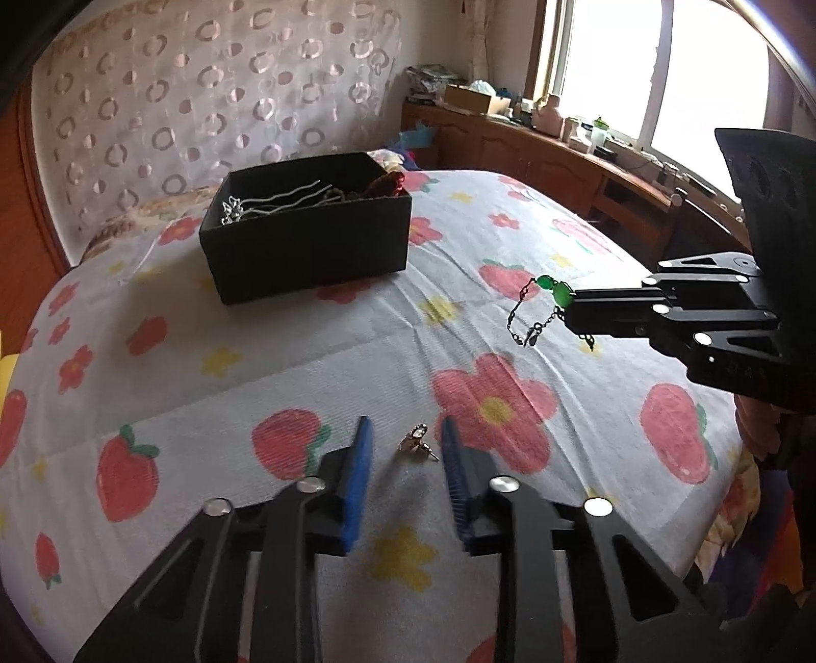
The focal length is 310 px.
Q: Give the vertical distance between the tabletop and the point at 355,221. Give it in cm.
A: 4.5 cm
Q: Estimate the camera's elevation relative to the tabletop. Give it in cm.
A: 12.6 cm
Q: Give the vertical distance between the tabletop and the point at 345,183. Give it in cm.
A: 3.1 cm
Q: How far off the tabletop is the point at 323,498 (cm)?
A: 4.3 cm
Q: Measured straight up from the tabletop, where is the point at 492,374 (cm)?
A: 0.0 cm
